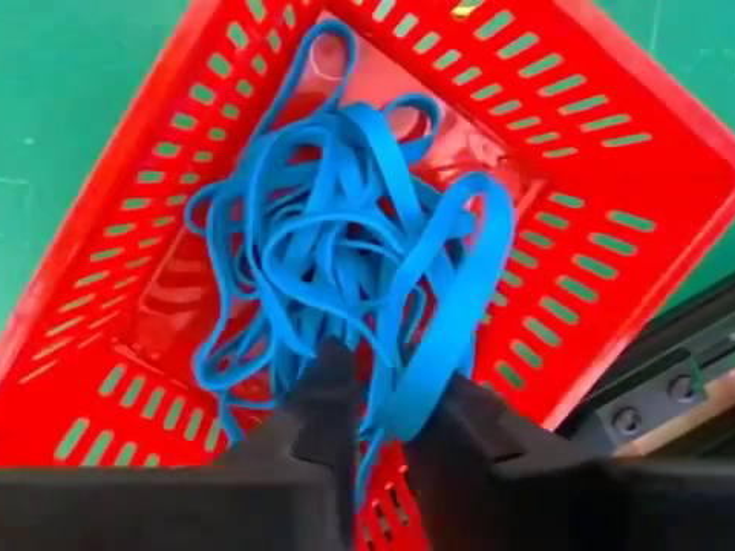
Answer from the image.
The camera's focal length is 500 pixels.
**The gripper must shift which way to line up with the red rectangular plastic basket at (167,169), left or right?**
left

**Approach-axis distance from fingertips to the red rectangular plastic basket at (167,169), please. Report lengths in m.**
0.019

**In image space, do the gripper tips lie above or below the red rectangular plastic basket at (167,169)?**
below

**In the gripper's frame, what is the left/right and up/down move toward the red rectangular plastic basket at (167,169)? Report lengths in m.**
0.048 to the left, 0.039 up

